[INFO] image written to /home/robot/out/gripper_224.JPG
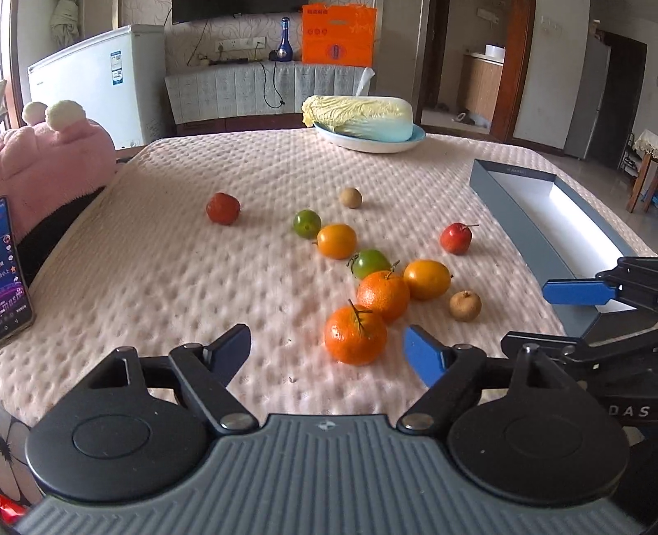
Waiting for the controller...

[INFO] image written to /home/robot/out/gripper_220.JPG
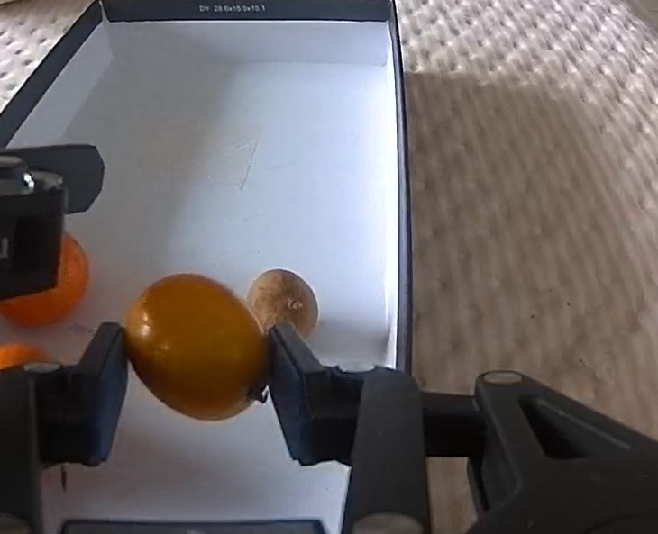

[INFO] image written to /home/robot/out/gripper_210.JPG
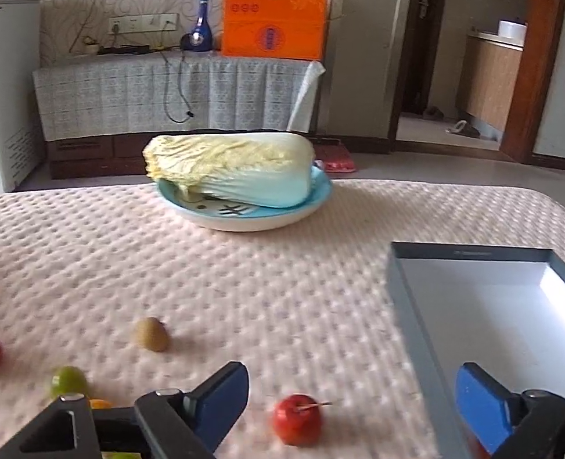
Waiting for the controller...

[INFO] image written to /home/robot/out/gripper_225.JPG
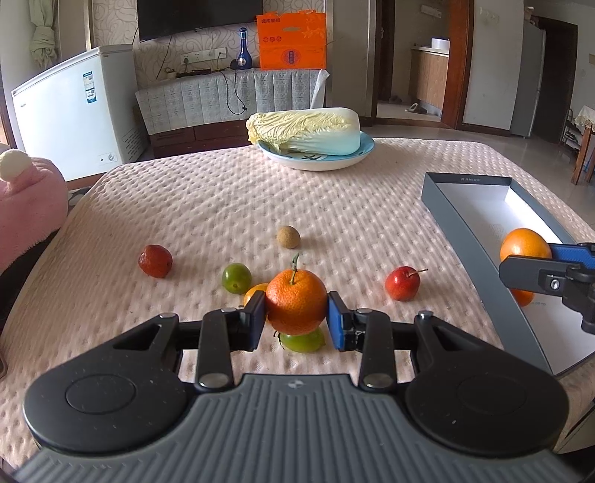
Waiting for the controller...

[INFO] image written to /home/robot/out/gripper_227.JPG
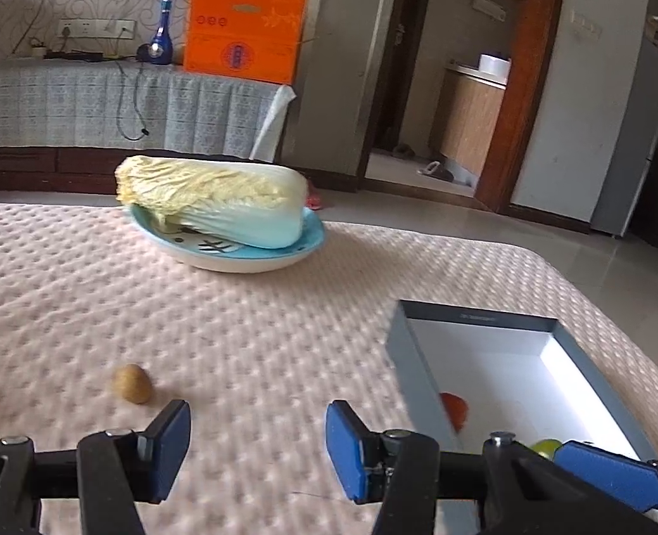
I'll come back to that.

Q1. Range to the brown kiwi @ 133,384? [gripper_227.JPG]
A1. 25.7 centimeters

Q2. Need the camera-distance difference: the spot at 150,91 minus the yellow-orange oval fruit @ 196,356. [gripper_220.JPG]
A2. 20.9 centimeters

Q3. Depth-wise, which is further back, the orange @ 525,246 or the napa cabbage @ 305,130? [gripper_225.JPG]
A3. the napa cabbage

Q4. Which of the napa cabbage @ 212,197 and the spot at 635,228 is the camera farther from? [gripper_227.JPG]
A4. the spot at 635,228

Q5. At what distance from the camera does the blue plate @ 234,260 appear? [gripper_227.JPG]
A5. 39.8 centimeters

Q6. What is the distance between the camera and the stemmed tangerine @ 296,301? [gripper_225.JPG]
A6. 14.0 centimeters

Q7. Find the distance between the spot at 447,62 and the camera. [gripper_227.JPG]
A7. 336.3 centimeters

